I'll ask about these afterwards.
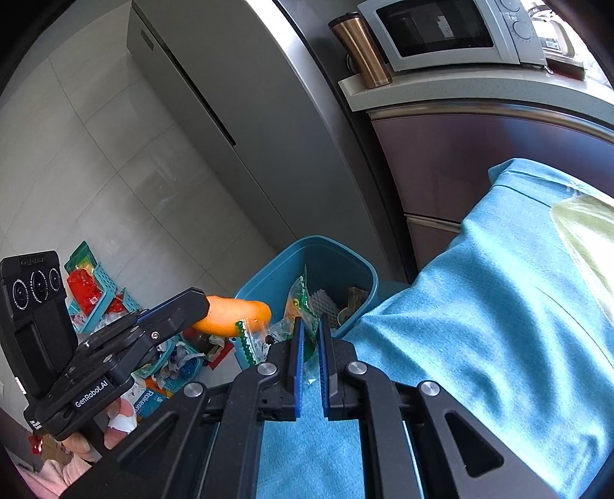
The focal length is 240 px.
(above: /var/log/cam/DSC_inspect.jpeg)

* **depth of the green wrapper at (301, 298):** 14.2 centimeters
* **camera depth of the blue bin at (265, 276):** 37.1 centimeters
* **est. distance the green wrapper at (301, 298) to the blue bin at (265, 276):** 23.8 centimeters
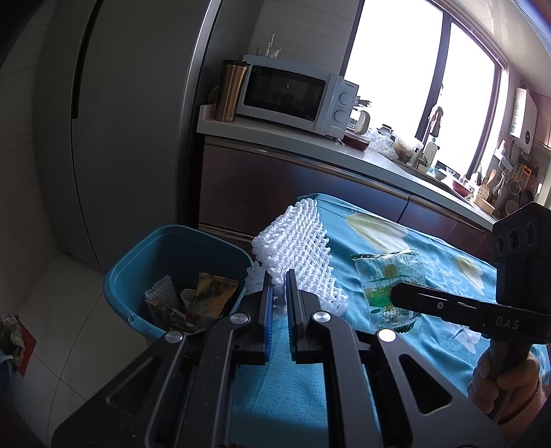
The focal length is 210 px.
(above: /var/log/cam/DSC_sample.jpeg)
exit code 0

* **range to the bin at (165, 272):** 35.9 centimeters
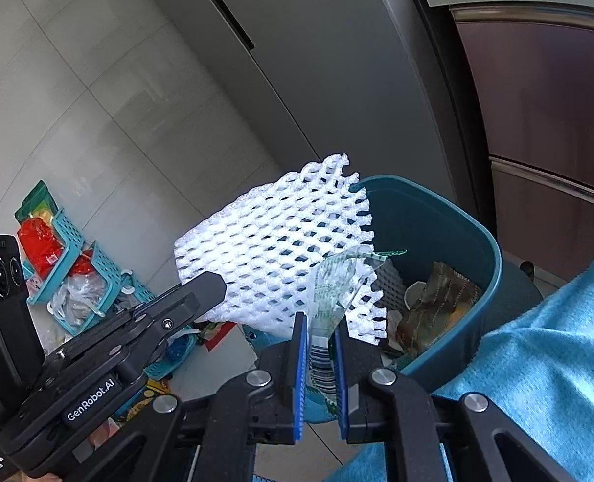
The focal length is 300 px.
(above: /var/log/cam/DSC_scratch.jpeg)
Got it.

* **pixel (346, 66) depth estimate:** 51.5 centimeters
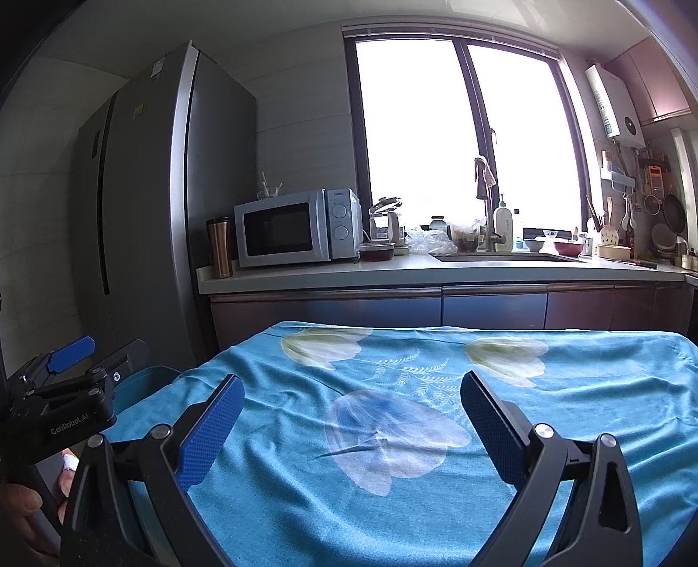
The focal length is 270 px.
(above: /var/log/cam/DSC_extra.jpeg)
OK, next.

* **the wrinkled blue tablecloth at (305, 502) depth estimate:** 15.1 centimeters
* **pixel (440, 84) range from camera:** 105.5 centimeters
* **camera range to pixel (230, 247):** 82.2 centimeters
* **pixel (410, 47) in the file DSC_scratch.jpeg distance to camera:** 37.9 centimeters
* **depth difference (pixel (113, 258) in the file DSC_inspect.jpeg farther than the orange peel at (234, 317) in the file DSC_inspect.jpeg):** 79.3 centimeters
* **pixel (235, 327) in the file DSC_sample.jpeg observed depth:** 7.3 centimeters
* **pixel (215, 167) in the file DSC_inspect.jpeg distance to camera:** 109.4 centimeters
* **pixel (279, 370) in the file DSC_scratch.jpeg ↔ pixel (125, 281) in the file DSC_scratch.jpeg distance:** 122.7 centimeters
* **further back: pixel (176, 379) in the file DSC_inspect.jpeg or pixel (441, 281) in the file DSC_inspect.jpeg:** Pixel (176, 379) in the file DSC_inspect.jpeg
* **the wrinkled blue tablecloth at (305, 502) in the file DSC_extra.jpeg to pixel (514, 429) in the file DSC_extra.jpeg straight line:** 15.8 centimeters
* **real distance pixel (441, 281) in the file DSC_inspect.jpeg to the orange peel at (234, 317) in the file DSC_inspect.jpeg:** 14.6 centimeters
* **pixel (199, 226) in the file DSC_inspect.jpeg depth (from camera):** 121.7 centimeters
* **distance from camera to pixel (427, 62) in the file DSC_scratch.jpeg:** 40.4 centimeters
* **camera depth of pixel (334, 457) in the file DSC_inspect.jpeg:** 10.6 centimeters
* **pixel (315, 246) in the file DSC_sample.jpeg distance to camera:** 16.6 centimeters
